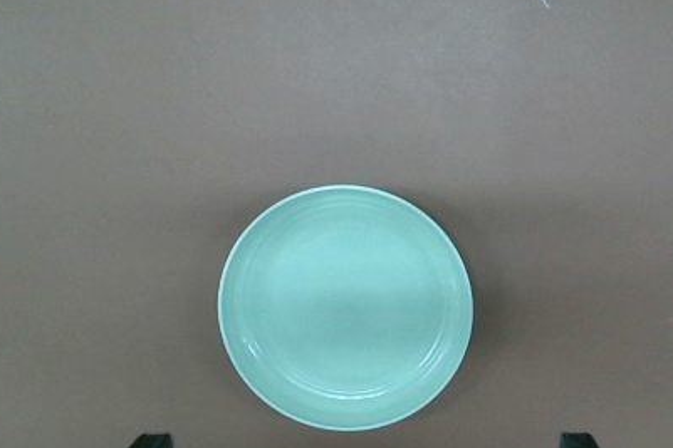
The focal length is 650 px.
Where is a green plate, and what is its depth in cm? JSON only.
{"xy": [346, 291], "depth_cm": 52.2}
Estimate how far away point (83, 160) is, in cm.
51.4
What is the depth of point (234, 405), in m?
0.542
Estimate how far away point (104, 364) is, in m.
0.537
